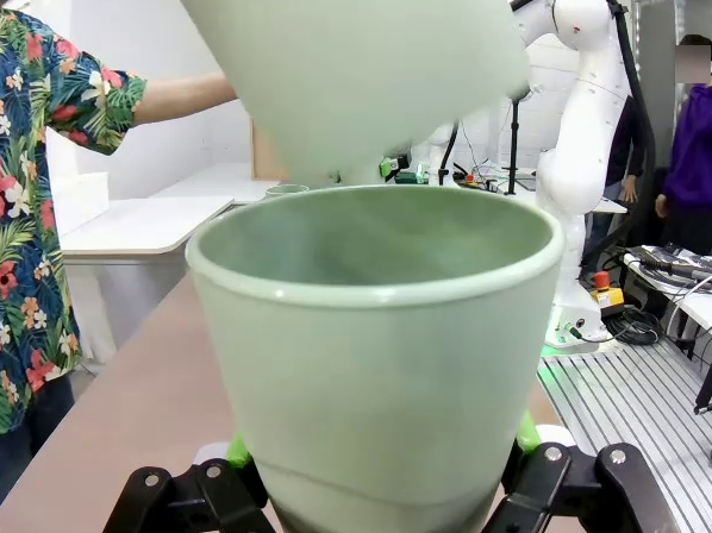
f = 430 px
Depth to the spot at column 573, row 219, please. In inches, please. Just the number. 29.9
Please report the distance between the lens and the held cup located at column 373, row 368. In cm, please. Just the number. 6.4
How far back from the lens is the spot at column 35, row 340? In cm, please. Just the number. 51.8
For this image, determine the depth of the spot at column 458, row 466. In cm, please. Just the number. 7.8
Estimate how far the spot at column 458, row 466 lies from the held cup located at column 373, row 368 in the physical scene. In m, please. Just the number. 0.034
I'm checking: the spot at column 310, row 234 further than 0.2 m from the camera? no
